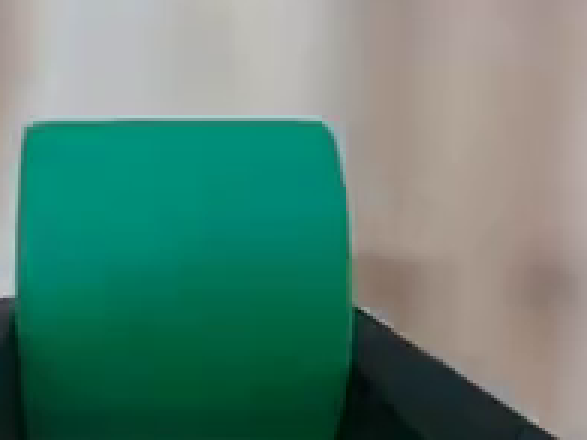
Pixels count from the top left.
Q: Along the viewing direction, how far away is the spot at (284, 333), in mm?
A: 92
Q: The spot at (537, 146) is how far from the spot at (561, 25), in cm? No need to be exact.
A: 4
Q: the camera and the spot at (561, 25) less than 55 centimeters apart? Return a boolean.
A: true
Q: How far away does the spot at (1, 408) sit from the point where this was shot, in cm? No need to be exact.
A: 8
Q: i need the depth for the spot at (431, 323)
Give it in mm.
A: 303
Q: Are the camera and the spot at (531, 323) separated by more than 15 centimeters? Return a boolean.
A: true
